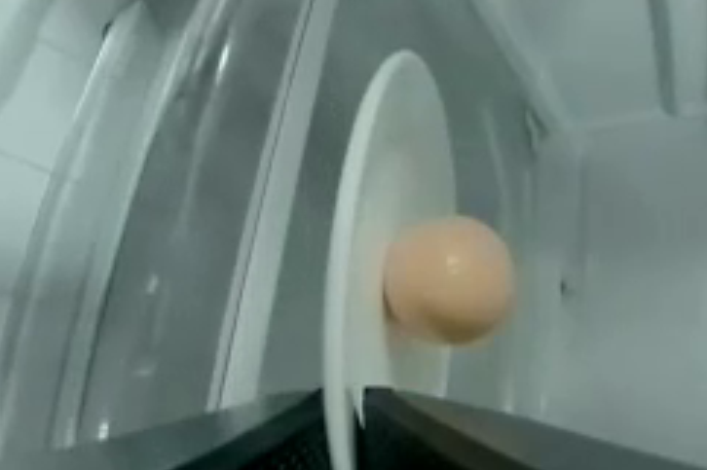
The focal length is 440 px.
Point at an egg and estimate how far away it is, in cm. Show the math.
Location: (448, 270)
Opposite edges: (384, 280), (512, 280)
Size in the image = 512 - 384 = 128 px
True size: about 3.9 cm
Distance from the camera = focal length * true size / size in the image = 440 * 3.9 / 128 = 13.4 cm
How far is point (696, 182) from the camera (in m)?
0.283
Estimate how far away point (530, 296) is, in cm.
32.2
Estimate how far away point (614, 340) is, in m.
0.284
